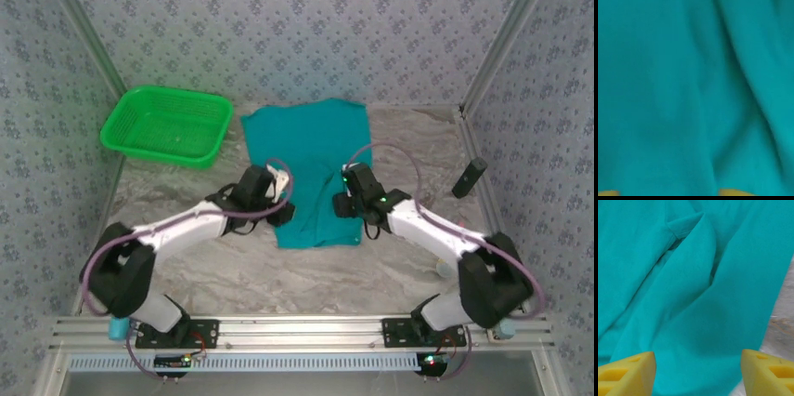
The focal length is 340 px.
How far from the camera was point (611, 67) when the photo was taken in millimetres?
183

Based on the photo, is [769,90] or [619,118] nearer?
[619,118]

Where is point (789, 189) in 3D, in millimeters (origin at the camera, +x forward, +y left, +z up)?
(202, -53, -53)

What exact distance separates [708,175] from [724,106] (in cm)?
4.0

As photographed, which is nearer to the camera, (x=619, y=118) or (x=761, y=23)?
(x=619, y=118)

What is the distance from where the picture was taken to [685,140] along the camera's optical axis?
0.185 metres

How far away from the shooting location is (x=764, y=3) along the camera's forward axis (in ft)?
0.700

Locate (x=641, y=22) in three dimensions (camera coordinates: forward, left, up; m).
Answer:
(0.190, 0.031, 0.044)

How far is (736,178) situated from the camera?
0.188 m

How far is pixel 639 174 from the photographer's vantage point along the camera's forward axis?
0.178m

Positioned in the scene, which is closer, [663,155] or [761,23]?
[663,155]

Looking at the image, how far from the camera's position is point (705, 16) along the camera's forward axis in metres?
0.203

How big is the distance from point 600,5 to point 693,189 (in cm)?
11.6

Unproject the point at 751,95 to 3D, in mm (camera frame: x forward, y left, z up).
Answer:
(202, -32, 1)

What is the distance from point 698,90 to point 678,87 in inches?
0.46

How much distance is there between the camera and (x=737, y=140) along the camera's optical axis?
0.636 feet

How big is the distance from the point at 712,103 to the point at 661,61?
0.038 meters

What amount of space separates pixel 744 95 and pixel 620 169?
0.269 feet

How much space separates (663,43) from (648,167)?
7.0 cm

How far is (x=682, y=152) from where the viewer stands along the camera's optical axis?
185 millimetres

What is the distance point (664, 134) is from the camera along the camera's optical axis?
184 mm
